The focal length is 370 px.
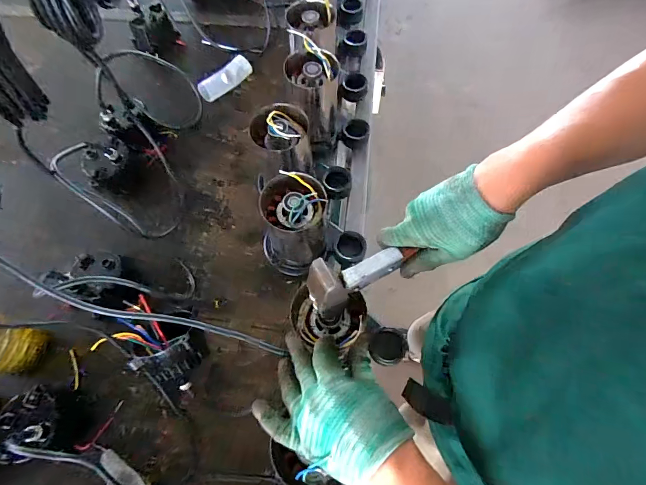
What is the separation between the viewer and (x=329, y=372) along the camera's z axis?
360 mm

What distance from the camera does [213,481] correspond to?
50.7 centimetres

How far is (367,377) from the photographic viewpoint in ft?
1.257

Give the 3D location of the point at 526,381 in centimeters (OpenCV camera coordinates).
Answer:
(15.5, 10.6, 27.9)

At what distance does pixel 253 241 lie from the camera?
0.655 meters

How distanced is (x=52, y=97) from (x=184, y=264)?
1.286 ft

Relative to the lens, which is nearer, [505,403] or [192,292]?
[505,403]

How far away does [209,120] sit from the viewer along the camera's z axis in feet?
2.501

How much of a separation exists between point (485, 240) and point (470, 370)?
12.7cm

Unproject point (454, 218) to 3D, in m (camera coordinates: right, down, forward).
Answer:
(0.130, -0.024, 0.363)

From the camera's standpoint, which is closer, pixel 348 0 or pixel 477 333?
pixel 477 333

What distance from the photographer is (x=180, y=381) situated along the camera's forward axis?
1.765 feet

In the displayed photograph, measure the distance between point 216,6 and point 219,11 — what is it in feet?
0.041

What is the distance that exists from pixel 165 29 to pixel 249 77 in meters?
0.228

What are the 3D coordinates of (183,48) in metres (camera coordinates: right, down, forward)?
(-0.330, -0.458, 0.865)

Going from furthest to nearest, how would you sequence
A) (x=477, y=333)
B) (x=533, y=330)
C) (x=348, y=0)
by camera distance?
(x=348, y=0) > (x=477, y=333) > (x=533, y=330)

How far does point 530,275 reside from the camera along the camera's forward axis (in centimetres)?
30.2

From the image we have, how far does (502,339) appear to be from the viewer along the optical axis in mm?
316

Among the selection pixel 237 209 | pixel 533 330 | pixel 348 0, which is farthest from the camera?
pixel 348 0

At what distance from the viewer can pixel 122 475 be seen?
18.76 inches

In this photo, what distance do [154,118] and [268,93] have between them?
242 mm

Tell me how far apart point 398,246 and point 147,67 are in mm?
675

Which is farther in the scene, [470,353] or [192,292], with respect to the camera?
[192,292]
